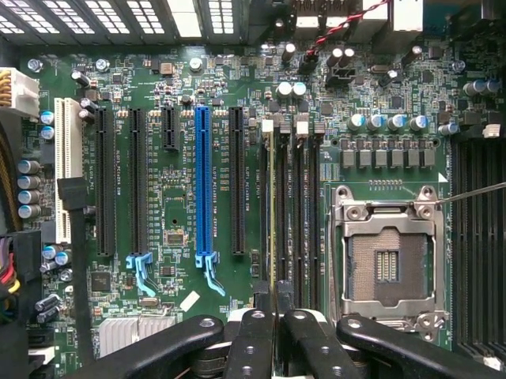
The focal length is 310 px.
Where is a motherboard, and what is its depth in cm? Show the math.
Location: (238, 169)
Edge pixels: (20, 211), (436, 201)
Size in the image = √((436 - 20)² + (211 - 201)²) = 416 px
Physical size ≈ 26.1 cm
Depth = focal length × physical size / size in the image = 310 × 26.1 / 416 = 19.4 cm
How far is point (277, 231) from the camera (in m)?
0.197
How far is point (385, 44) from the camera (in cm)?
18.9
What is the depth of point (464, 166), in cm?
20.0
